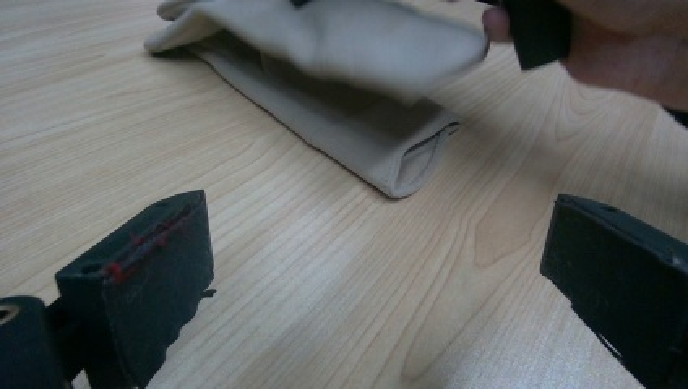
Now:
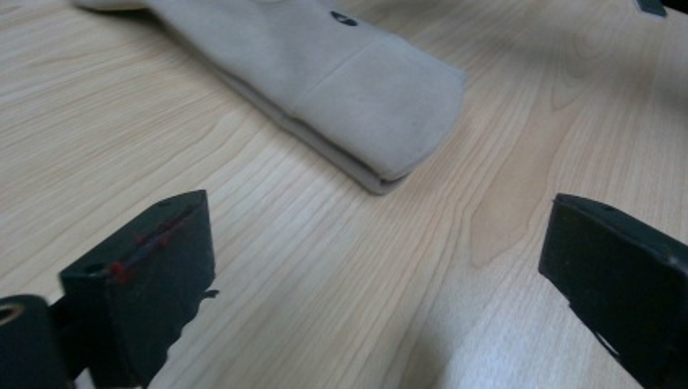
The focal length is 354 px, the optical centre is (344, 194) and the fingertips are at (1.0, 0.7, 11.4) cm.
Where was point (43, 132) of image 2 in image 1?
[113, 145]
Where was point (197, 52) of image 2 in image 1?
[239, 87]
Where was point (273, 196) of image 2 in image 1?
[299, 200]
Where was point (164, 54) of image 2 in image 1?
[215, 89]
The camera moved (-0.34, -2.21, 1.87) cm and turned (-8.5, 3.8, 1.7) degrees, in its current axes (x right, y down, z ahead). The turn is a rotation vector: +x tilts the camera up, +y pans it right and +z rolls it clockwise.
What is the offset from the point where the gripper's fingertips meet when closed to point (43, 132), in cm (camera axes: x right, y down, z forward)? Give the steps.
In image 1: (113, 145)
Lens distortion: small
Corrected for the turn = (113, 145) rotated by (8.5, -3.8, -1.7) degrees = (67, 94)
Disparity in y = 94 - 132 = -38 px
Pixels from centre = 94 - 194 = -100 px
Depth = (focal length × move down - pixels from centre × move ahead) / disparity = (354 × (-2.21) - (-100) × 1.87) / (-38) = (-782.34 - (-187)) / (-38) = -595.34 / (-38) = 15.7 cm
Right of the camera ≈ -13.5 cm
Down from the camera ≈ -2.8 cm
From the fingertips = (right, down, depth) - fingertips = (-13.5, -2.8, 15.7) - (1.0, 0.7, 11.4) = (-14.5, -3.5, 4.3) cm
Between the fingers? no
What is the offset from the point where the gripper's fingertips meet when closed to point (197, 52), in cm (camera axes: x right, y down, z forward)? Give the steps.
In image 1: (239, 87)
Lens distortion: small
Corrected for the turn = (239, 87) rotated by (8.5, -3.8, -1.7) degrees = (202, 27)
Disparity in y = 27 - 52 = -25 px
Pixels from centre = 27 - 194 = -167 px
Depth = (focal length × move down - pixels from centre × move ahead) / disparity = (354 × (-2.21) - (-167) × 1.87) / (-25) = (-782.34 - (-312.29)) / (-25) = -470.05 / (-25) = 18.8 cm
Right of the camera = (x - centre x) × depth / focal length = (197 - 344) × 18.8 / 354 = -7.8 cm
Down from the camera = (y - centre y) × depth / focal length = (52 - 194) × 18.8 / 354 = -7.5 cm
From the fingertips = (right, down, depth) - fingertips = (-7.8, -7.5, 18.8) - (1.0, 0.7, 11.4) = (-8.8, -8.2, 7.4) cm
Between the fingers? no
